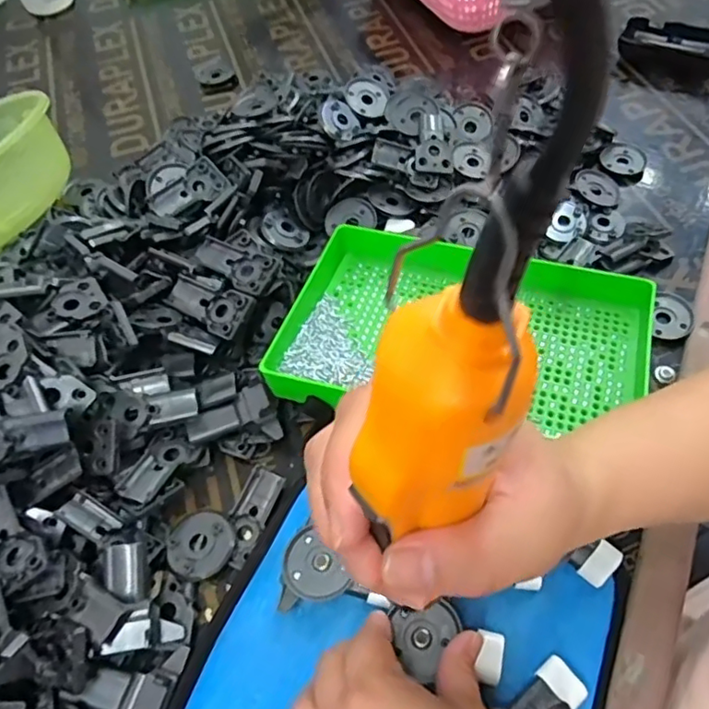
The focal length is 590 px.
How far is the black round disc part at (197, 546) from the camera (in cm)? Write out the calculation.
Endpoints: (200, 511), (200, 582)
Physical size ~ 4.4 cm
Size in the image = 582 - 511 = 71 px
Distance = focal length * physical size / size in the image = 590 * 4.4 / 71 = 36.6 cm
